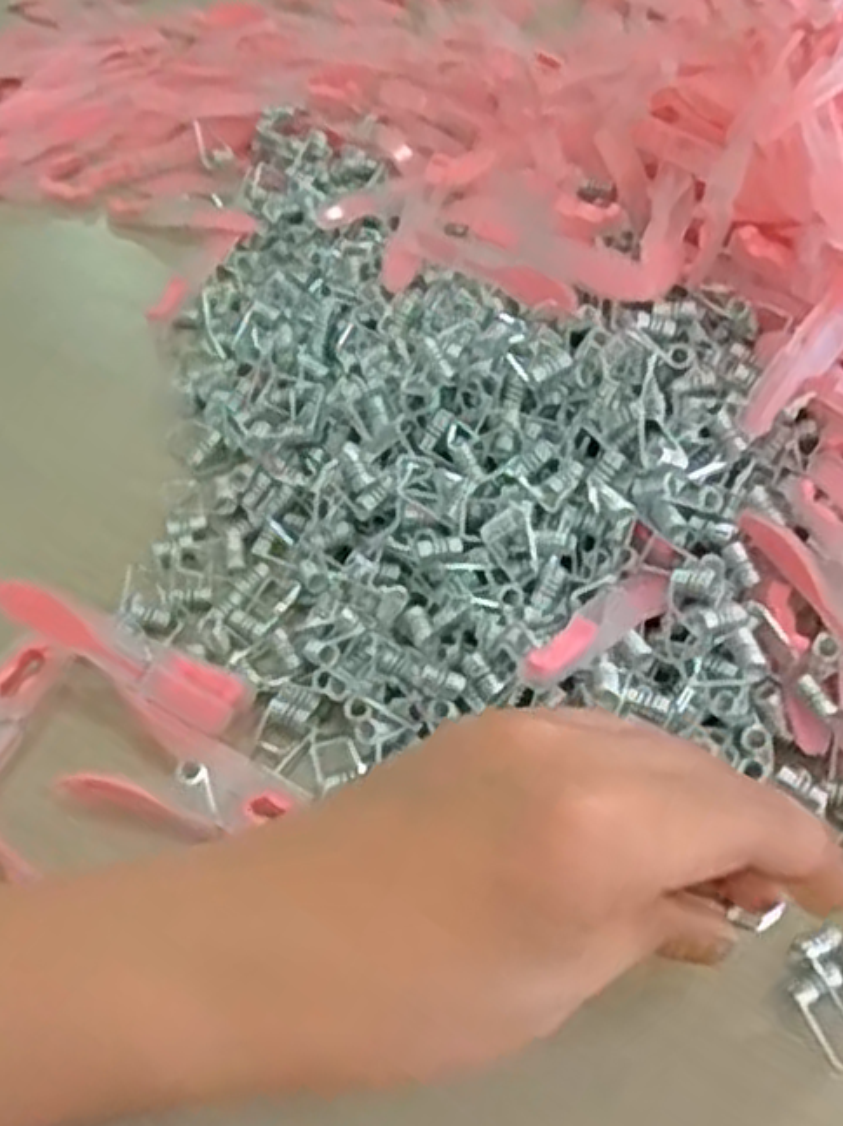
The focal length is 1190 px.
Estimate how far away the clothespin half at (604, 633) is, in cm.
33.3
